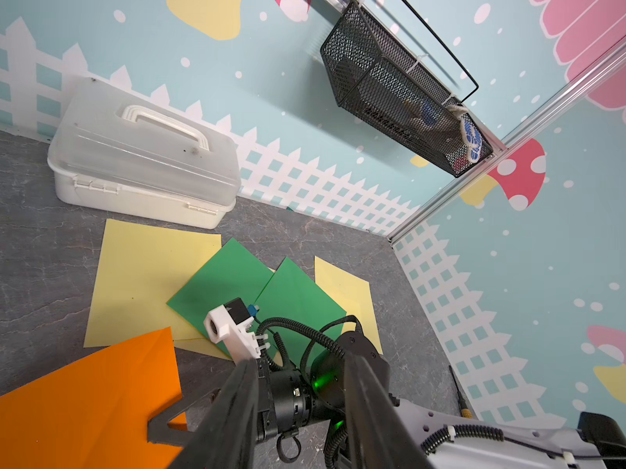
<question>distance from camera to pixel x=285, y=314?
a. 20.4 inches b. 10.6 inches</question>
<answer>a. 20.4 inches</answer>
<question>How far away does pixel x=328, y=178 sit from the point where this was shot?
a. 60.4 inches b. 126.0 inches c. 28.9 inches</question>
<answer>c. 28.9 inches</answer>
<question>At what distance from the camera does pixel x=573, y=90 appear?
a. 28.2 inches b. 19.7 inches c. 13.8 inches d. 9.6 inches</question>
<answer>a. 28.2 inches</answer>
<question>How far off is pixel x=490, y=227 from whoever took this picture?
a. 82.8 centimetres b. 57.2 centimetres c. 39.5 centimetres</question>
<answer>a. 82.8 centimetres</answer>
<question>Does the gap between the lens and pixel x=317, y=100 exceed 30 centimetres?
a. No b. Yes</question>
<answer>b. Yes</answer>
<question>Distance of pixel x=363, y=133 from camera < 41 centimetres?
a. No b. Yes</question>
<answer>a. No</answer>
